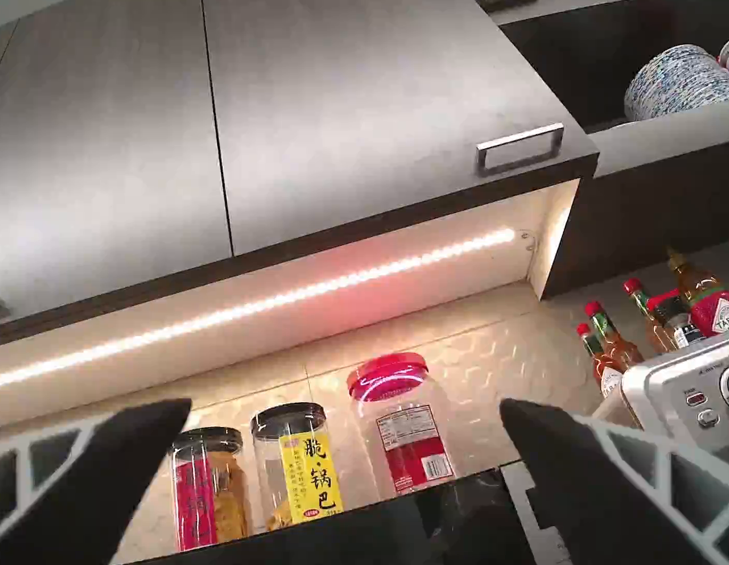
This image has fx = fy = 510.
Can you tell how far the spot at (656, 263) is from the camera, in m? 0.887
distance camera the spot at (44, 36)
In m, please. 0.936
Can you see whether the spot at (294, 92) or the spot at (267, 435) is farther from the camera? spot at (294, 92)
